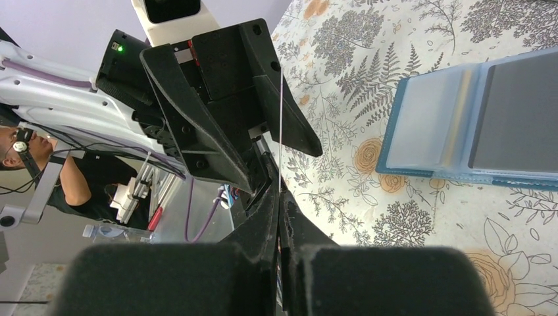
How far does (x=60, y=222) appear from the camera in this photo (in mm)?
2011

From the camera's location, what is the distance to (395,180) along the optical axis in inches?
10.53

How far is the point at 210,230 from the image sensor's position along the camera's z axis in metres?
0.55

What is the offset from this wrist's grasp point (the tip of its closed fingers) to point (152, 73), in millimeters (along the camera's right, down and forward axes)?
(-86, -77, 40)

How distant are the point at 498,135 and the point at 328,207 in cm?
17.5

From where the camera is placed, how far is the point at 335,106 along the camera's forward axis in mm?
378

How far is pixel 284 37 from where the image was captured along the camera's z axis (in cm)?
59.0

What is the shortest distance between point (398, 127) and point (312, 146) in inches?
4.74

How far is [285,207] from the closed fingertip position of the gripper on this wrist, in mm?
35

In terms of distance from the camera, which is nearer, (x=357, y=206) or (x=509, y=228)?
(x=509, y=228)

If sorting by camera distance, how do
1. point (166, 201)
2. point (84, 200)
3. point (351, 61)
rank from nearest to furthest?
point (351, 61), point (166, 201), point (84, 200)

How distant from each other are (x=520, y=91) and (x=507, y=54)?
4.6 centimetres

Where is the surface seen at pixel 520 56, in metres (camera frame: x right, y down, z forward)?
(0.176, -0.078, 0.208)

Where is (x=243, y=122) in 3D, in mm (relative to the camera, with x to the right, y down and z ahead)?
(-32, -33, 243)

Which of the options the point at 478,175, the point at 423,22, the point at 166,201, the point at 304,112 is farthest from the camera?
the point at 166,201

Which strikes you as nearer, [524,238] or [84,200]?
[524,238]

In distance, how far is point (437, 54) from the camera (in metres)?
0.28

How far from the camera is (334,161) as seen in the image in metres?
0.34

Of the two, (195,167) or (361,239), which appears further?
(361,239)

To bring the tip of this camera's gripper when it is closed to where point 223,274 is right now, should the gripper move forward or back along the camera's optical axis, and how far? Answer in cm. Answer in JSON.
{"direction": "back", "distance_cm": 11.8}

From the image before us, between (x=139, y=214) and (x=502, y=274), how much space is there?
4.658 ft

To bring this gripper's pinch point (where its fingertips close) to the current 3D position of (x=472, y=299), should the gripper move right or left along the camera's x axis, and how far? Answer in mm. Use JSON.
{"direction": "right", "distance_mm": 21}

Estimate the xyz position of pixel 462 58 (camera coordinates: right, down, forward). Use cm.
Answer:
(16.3, -9.3, 25.4)

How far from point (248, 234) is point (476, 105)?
0.724 feet

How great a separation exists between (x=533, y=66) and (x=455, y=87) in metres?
0.05

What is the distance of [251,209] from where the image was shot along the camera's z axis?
452 mm

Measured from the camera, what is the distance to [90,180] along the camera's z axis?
1253mm
